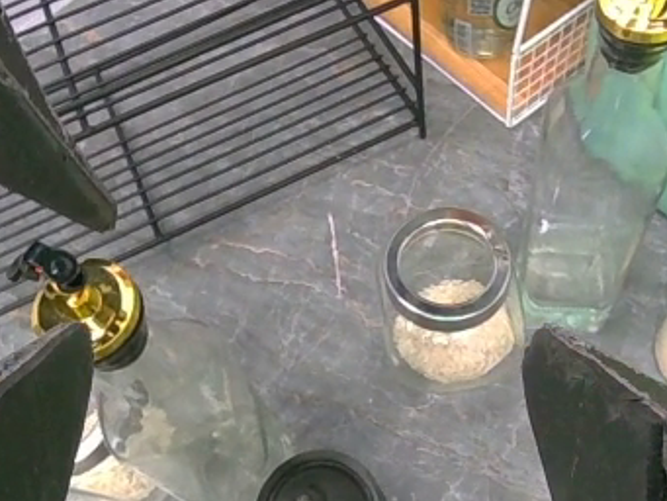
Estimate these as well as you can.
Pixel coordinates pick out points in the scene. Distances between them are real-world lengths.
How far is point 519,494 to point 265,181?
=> ~11.2 in.
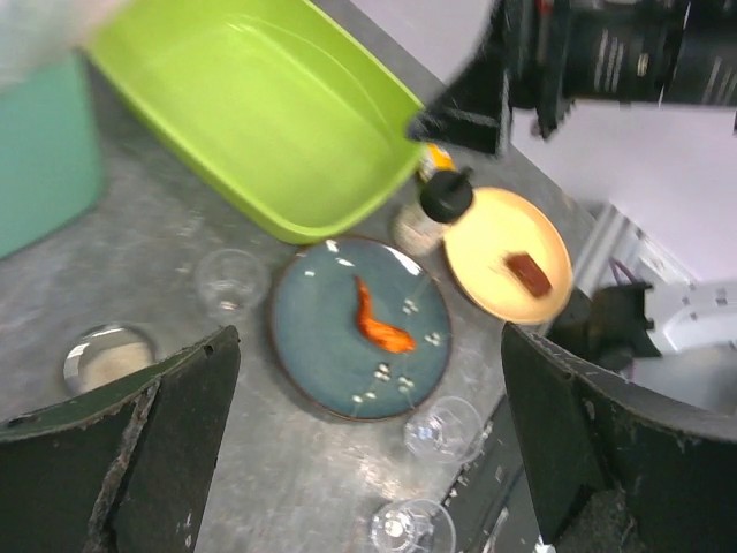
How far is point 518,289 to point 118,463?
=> ~23.4 in.
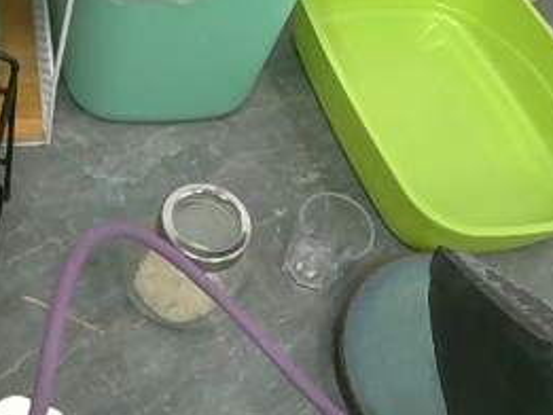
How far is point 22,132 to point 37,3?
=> ~5.1 in.
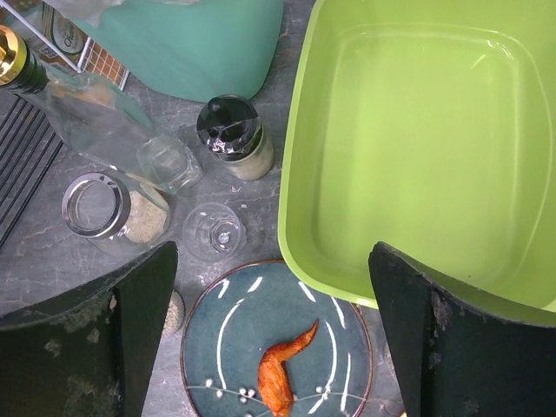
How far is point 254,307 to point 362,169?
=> ~8.3 in.
